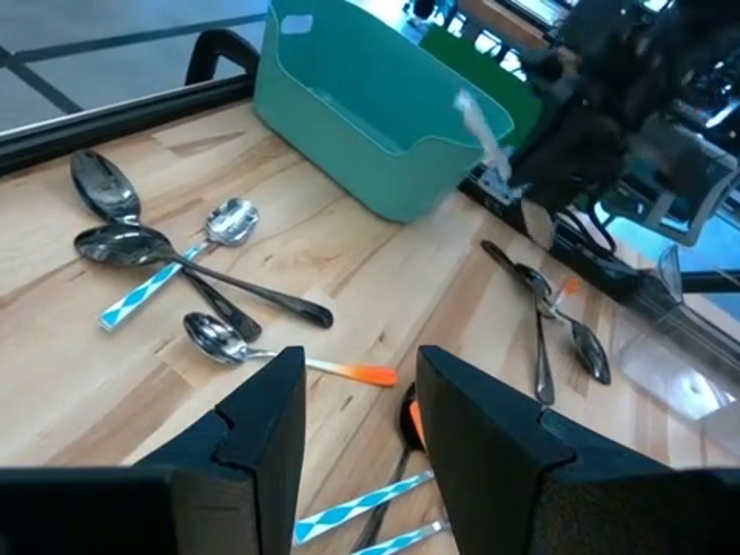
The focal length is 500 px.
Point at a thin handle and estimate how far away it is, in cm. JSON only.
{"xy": [333, 517], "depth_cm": 29.6}
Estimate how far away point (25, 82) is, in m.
1.787
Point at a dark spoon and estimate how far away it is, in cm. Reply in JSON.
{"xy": [107, 193], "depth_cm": 37.8}
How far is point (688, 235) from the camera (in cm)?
198.4
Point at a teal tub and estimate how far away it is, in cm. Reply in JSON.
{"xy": [358, 91], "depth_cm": 65.6}
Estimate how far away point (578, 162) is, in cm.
39.1
